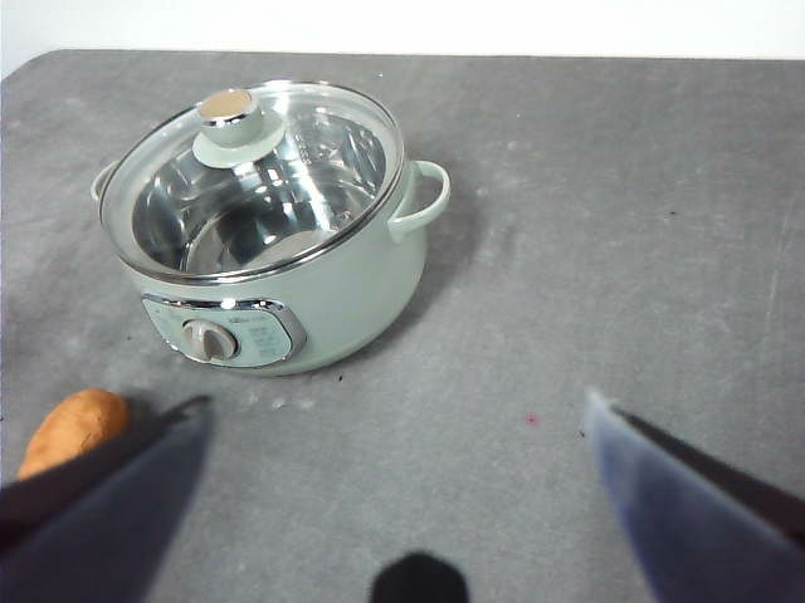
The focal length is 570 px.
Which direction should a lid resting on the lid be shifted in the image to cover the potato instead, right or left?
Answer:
Left.
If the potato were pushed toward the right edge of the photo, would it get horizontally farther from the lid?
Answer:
No.
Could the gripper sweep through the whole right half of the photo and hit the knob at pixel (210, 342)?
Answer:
No.
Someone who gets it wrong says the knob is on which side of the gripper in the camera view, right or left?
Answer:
Right.
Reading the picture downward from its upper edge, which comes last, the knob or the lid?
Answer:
The knob.
